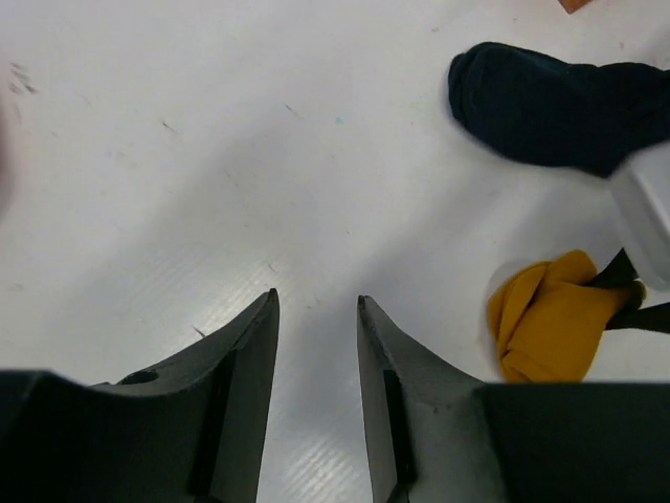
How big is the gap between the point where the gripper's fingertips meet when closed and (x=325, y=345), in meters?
0.130

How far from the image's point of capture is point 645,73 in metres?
0.293

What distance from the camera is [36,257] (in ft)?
0.872

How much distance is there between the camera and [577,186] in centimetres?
29.9

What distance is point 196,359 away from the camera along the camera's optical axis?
0.281ft

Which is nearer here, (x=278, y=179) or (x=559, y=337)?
(x=559, y=337)

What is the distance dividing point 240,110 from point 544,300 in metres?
0.238

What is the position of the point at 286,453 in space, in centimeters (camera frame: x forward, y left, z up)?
(26.1, 3.0, -12.7)

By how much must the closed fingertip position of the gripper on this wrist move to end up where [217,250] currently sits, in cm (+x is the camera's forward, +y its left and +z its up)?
(12.6, 7.2, 2.0)

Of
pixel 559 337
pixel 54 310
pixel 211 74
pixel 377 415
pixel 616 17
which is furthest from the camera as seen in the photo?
pixel 616 17

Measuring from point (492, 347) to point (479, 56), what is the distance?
0.201 meters

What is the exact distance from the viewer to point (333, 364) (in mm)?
271

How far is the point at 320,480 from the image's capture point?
0.261 metres

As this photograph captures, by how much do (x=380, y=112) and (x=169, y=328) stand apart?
0.208 metres

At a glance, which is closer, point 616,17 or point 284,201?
point 284,201

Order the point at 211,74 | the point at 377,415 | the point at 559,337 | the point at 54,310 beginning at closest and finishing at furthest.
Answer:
the point at 377,415, the point at 559,337, the point at 54,310, the point at 211,74

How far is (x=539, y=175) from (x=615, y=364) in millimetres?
143

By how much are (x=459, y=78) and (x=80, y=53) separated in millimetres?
267

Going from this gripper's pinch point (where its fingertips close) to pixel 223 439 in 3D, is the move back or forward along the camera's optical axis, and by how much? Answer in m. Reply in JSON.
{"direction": "back", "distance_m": 0.072}

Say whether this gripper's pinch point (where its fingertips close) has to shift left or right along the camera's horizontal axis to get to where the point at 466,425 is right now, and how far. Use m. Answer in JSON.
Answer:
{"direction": "right", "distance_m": 0.018}

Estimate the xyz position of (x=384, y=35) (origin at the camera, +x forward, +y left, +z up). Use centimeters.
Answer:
(30.3, -3.8, 16.3)

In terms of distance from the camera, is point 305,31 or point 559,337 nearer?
point 559,337

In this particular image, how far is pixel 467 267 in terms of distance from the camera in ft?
0.936

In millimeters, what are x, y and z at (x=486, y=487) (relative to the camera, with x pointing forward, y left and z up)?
(34, -13, -20)

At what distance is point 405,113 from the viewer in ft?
0.972

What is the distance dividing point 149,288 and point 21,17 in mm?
213

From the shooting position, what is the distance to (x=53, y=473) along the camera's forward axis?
37 mm
